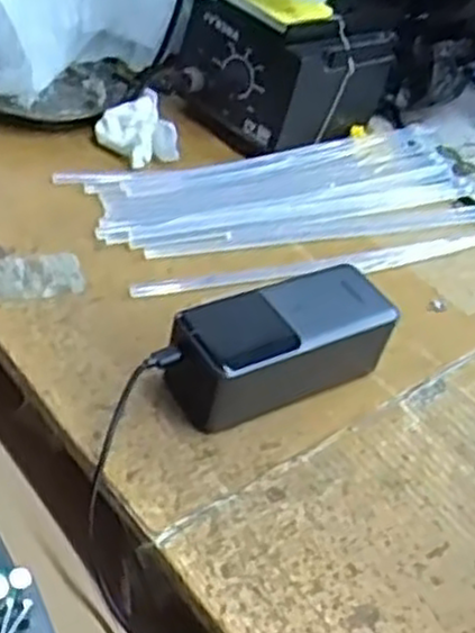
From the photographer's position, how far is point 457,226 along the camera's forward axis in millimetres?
657

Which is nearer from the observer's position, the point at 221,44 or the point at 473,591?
the point at 473,591

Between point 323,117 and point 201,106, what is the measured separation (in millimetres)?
102

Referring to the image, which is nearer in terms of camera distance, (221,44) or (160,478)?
(160,478)

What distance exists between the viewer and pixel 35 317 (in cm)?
48.5

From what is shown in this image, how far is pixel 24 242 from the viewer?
532mm

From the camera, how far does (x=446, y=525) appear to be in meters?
0.432

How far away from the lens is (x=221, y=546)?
39.6 centimetres

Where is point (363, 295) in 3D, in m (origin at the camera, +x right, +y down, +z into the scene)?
(0.074, -0.012, 0.486)

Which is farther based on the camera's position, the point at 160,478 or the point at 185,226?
the point at 185,226

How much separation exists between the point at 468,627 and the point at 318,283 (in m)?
0.203

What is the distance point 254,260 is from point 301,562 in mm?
238

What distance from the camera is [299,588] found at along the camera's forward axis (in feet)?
1.276

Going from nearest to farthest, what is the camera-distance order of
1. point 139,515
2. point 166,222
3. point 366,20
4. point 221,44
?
point 139,515
point 166,222
point 221,44
point 366,20

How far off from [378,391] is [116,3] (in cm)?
38.6

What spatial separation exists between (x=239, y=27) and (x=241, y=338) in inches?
11.70

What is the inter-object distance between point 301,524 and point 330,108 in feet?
1.258

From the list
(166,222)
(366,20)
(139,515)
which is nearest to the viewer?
(139,515)

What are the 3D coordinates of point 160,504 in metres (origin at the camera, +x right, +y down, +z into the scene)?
(-0.039, 0.094, 0.407)

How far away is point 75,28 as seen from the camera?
663mm

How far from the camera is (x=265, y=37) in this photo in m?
0.615

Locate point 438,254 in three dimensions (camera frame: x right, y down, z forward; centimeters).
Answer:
(15.3, -4.7, 63.0)

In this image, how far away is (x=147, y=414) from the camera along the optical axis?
44.9 centimetres
